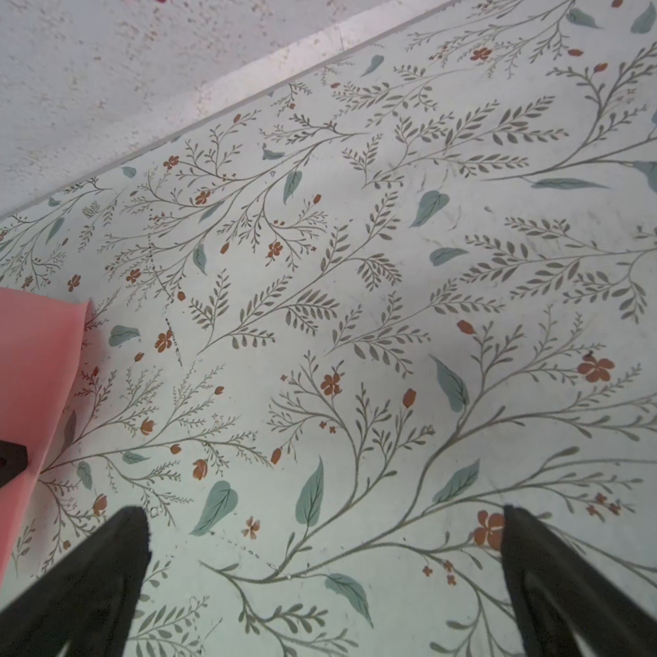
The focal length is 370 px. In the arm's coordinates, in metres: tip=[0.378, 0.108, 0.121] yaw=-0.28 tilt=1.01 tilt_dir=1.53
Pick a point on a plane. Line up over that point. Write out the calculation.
Plane: at (18, 387)
Where the gripper would land: (398, 529)
Error right in the picture ~ -0.258 m
Error up in the picture ~ 0.087 m
Picture right, in the arm's axes = (cos(yaw), sin(yaw)) = (cos(-0.28), sin(-0.28)) = (0.961, -0.276)
Picture up, in the arm's axes = (-sin(yaw), cos(yaw)) = (0.276, 0.961)
Move = error right * picture right + error up * picture up = -0.258 * (0.961, -0.276) + 0.087 * (0.276, 0.961) = (-0.224, 0.155) m
New position = tip + move = (0.378, 0.108) + (-0.224, 0.155) = (0.154, 0.263) m
Distance to move = sqrt((-0.224)**2 + 0.155**2) = 0.272 m
Lined up to begin with (within 0.02 m)? 0.272 >= 0.02, so no
